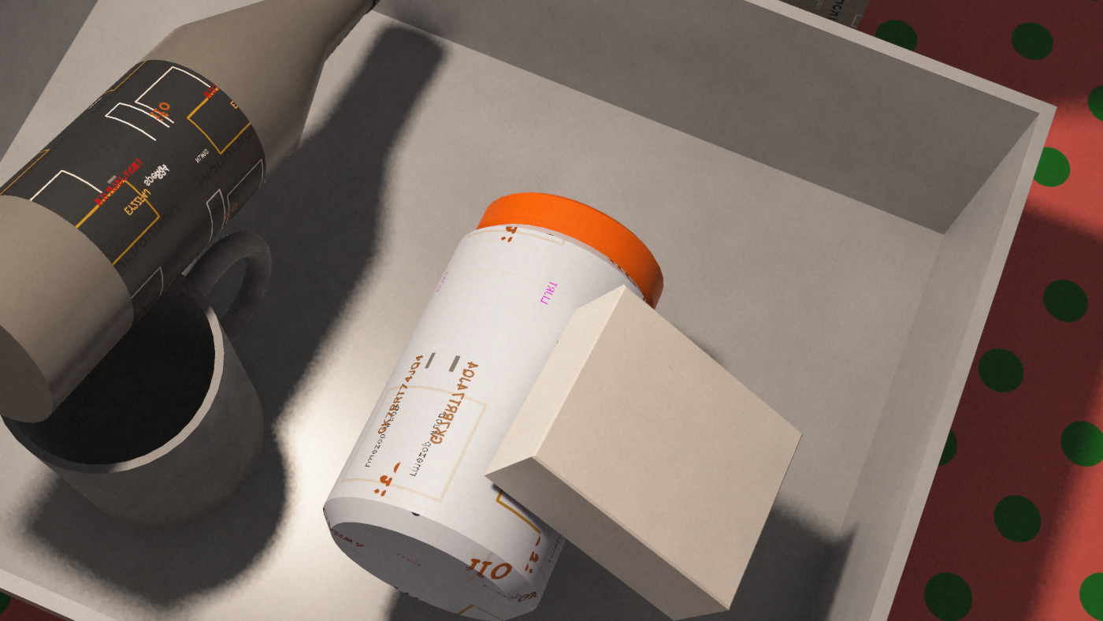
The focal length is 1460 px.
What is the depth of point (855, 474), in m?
0.605
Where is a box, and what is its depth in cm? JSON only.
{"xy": [648, 456], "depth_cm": 46.5}
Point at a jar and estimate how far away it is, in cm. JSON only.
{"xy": [469, 404], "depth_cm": 48.5}
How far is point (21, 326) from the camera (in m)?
0.429
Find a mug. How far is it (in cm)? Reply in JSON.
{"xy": [163, 402], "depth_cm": 59.8}
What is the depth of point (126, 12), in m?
0.660
